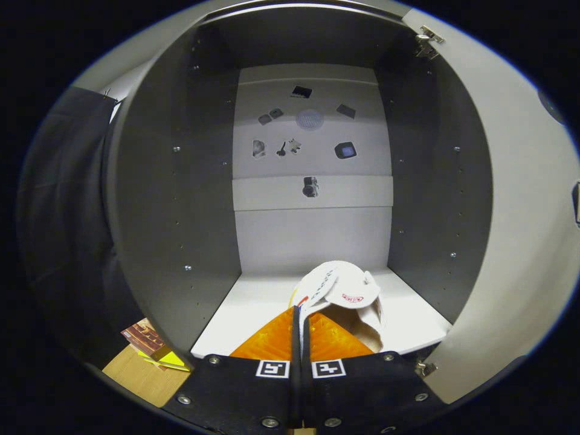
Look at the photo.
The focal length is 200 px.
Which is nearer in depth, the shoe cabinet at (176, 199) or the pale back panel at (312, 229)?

the shoe cabinet

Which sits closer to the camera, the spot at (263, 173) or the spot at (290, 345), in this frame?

the spot at (290, 345)

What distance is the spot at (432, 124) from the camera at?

20.5 centimeters

